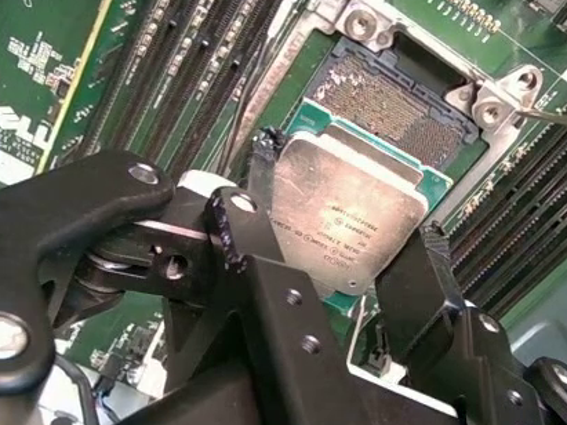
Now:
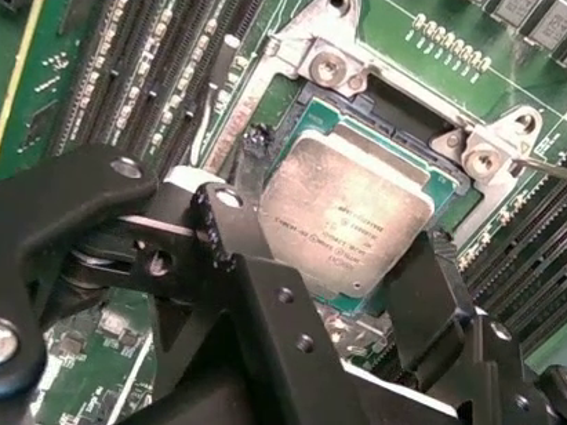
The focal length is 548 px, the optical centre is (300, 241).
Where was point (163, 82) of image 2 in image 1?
[215, 32]
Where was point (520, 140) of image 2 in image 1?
[523, 95]
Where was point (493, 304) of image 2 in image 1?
[493, 247]
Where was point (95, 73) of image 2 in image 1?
[153, 24]
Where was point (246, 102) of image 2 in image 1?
[285, 54]
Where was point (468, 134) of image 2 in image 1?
[478, 88]
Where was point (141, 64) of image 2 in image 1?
[195, 17]
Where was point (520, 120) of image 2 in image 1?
[523, 78]
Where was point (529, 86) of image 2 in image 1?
[532, 47]
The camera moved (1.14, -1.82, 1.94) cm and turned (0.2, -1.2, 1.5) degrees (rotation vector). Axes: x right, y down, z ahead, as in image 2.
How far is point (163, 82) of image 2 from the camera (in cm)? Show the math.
Same point in image 1: (215, 32)
Lens distortion: small
Corrected for the turn = (215, 32) rotated by (-0.2, 1.2, -1.5) degrees = (221, 37)
Parallax in x = 221 - 163 = 58 px
Pixels from centre = 221 - 300 = -79 px
Depth = (focal length * move right - pixels from centre * move ahead) / parallax = (548 * 1.14 - (-79) * 1.94) / 58 = (624.72 - (-153.26)) / 58 = 777.98 / 58 = 13.4 cm
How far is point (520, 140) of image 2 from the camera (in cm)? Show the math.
Same point in image 1: (523, 95)
Lens distortion: small
Corrected for the turn = (523, 95) rotated by (-0.2, 1.2, -1.5) degrees = (532, 90)
Parallax in y = 90 - 140 = -50 px
Pixels from centre = 90 - 241 = -151 px
Depth = (focal length * move down - pixels from centre * move ahead) / parallax = (548 * (-1.82) - (-151) * 1.94) / (-50) = (-997.36 - (-292.94)) / (-50) = -704.42 / (-50) = 14.1 cm
